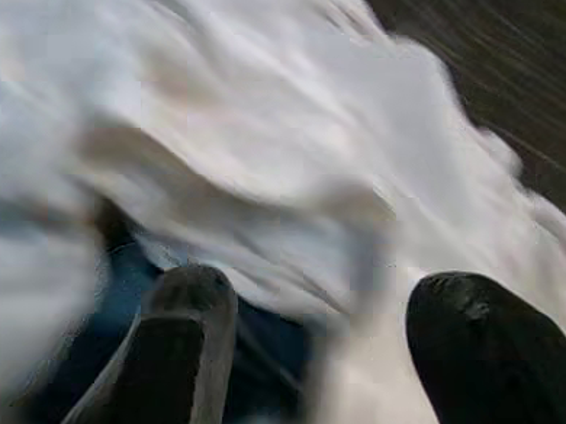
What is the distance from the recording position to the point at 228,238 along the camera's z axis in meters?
0.193

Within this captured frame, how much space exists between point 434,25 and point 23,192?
19.10 inches

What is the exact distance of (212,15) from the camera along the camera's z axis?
29.7 cm

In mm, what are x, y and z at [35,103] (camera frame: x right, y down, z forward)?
(-83, -36, 198)

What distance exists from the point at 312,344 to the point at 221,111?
0.110 metres

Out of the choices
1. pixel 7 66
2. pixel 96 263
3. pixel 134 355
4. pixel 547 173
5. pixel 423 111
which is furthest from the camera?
pixel 547 173

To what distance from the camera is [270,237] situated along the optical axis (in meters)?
0.195

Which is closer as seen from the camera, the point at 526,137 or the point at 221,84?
the point at 221,84

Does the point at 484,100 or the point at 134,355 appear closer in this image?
the point at 134,355

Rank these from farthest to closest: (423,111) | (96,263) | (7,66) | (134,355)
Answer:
(423,111)
(7,66)
(96,263)
(134,355)

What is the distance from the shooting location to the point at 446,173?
30.0 centimetres

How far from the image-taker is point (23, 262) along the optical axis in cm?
18.9

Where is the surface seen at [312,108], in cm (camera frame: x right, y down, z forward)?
(1.5, -5.2, 30.1)

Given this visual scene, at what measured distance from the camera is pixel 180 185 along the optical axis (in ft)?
0.624

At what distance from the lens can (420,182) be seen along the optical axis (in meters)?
0.296

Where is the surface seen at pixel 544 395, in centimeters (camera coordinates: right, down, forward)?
(2.9, 2.0, 6.5)

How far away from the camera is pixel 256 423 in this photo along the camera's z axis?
212 mm

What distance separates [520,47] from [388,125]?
11.88 inches

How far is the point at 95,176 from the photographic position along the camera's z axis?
0.190m

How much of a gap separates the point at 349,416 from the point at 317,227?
0.208 ft

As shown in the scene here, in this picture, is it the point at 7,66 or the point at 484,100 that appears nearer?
the point at 7,66

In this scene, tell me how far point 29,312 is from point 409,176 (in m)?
0.189

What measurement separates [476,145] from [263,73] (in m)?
0.138
